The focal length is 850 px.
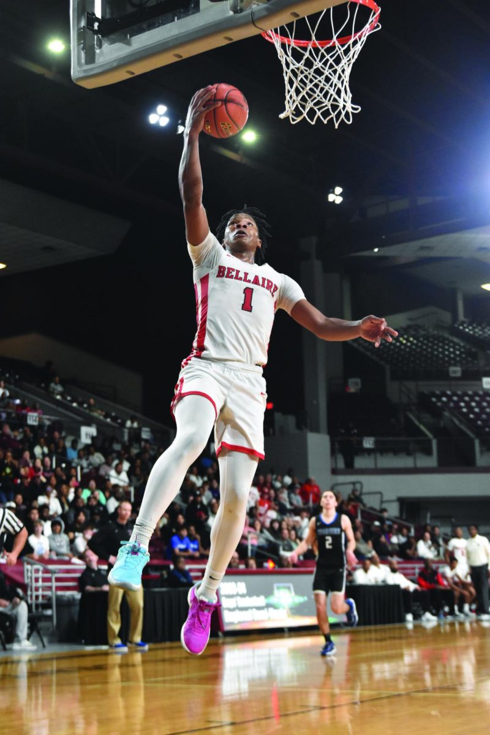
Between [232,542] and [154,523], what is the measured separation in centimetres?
66

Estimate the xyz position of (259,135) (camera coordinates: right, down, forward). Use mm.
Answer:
(349, -5643, 20594)

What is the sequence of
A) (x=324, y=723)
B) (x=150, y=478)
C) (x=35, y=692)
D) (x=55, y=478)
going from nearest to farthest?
1. (x=150, y=478)
2. (x=324, y=723)
3. (x=35, y=692)
4. (x=55, y=478)

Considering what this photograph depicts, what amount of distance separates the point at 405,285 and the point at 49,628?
2437 centimetres

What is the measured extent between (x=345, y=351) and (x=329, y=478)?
565cm

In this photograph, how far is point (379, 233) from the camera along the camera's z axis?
25172mm

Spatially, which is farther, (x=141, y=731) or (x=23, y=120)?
(x=23, y=120)

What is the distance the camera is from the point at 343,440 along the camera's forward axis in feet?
91.6

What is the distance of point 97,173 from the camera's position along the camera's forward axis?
858 inches

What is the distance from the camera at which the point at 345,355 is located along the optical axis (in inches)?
1214

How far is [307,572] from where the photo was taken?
16.3 m

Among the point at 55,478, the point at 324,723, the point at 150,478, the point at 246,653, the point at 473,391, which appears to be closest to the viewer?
the point at 150,478

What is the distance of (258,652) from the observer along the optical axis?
36.2ft

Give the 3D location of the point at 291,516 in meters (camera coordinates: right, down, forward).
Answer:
(1.18, 3.75, 21.41)

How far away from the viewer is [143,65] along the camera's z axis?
228 inches

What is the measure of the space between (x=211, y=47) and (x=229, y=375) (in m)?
2.47

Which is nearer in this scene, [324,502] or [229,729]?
[229,729]

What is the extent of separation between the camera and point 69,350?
30.8 m

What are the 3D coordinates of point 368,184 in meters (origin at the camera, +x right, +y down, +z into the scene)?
(3.45, -5.13, 23.73)

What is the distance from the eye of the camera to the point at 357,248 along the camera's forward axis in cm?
2622

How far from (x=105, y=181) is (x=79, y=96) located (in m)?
3.19

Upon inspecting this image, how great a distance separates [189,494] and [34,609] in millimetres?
6940

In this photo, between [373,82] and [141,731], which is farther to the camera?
[373,82]
